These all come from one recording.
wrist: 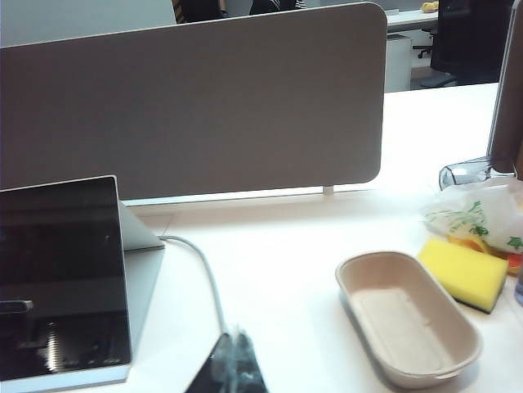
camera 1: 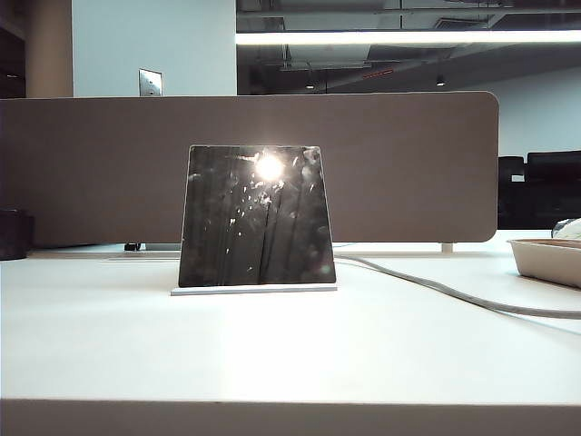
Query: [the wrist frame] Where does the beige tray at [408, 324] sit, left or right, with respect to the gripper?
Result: right
